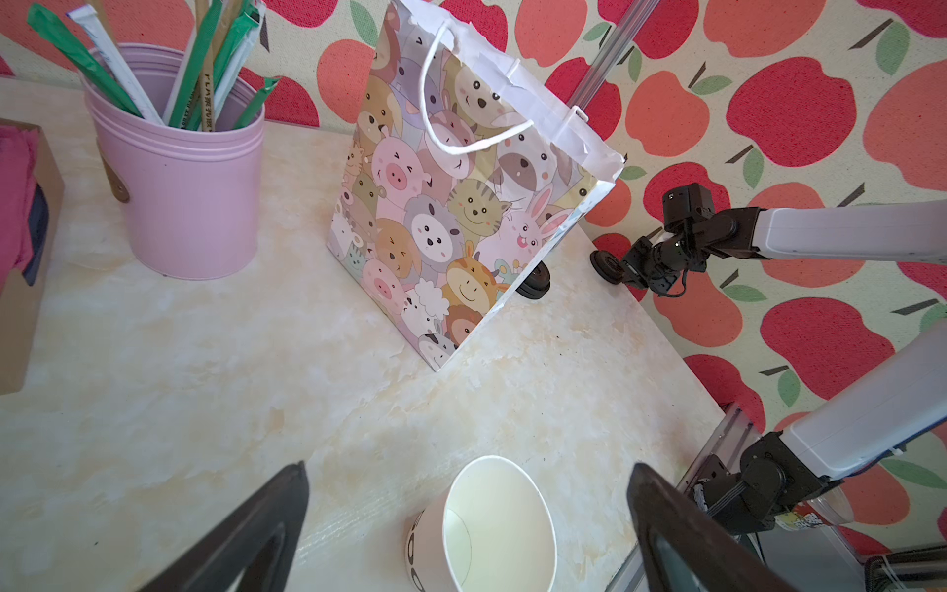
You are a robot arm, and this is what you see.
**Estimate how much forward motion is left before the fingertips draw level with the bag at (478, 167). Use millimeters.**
221 mm more.

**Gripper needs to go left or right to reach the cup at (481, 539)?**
Confirmed: right.

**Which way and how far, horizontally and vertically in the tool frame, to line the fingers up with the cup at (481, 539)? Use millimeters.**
Go 17 mm to the right and 252 mm down.

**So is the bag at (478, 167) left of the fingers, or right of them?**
Should be right.

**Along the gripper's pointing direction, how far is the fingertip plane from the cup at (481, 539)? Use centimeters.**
The cup at (481, 539): 12.0 cm.

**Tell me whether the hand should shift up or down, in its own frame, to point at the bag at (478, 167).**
Move the gripper up.

